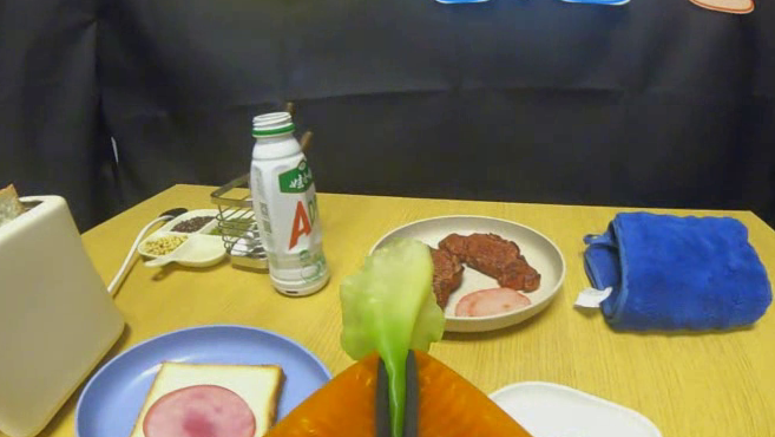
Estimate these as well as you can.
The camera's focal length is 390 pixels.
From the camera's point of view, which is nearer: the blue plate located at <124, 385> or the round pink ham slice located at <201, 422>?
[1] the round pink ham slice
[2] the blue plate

1

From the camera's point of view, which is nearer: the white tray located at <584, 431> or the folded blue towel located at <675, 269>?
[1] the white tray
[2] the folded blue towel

1

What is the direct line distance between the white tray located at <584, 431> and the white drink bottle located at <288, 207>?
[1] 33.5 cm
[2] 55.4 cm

1

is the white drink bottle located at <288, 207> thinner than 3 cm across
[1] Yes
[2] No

2

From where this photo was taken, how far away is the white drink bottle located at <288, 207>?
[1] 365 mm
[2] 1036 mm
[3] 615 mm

1

